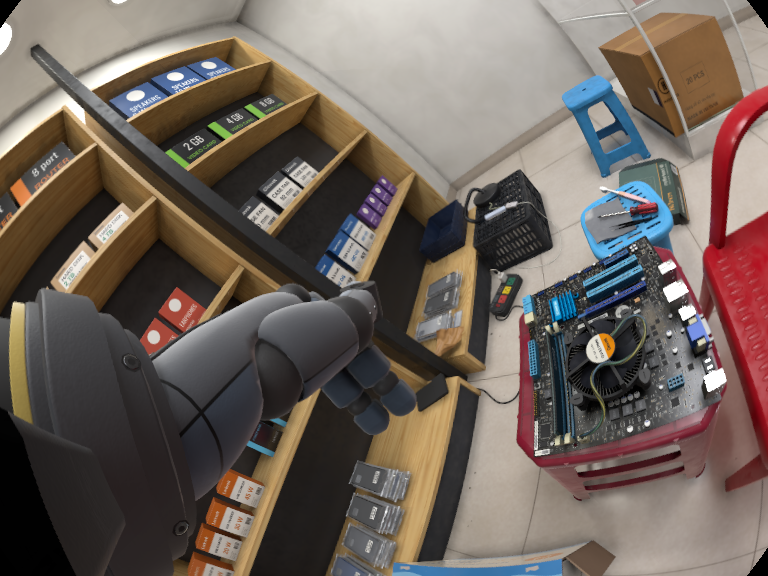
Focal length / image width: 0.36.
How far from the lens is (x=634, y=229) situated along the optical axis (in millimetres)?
470

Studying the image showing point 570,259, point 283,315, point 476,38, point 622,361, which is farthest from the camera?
point 476,38

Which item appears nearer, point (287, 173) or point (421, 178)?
point (287, 173)

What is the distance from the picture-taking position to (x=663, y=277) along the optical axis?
0.646 ft

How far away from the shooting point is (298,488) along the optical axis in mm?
716

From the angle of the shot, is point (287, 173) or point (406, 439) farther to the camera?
point (287, 173)

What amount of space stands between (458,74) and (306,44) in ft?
3.828

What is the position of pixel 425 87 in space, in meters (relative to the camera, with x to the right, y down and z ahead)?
(0.293, -1.418, 1.609)

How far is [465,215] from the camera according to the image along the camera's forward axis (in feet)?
3.864

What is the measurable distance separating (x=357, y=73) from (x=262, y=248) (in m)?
1.776

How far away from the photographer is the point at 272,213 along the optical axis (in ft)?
2.832

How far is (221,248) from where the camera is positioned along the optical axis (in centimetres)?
65.2

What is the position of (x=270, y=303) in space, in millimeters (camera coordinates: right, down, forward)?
(-38, 5, 88)

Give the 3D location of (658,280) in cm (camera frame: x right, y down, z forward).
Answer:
(33.1, -0.9, 22.1)

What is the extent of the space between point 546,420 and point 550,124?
2.051 m

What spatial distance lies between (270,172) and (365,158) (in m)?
0.549

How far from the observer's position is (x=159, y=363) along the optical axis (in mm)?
45

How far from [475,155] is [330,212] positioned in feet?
4.426

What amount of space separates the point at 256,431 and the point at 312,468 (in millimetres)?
285

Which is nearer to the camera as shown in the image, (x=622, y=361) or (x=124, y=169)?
(x=622, y=361)

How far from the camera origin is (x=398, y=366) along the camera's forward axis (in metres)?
0.884

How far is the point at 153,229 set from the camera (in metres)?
0.646

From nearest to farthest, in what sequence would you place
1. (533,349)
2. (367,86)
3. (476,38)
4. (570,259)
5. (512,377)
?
(533,349) < (512,377) < (570,259) < (476,38) < (367,86)
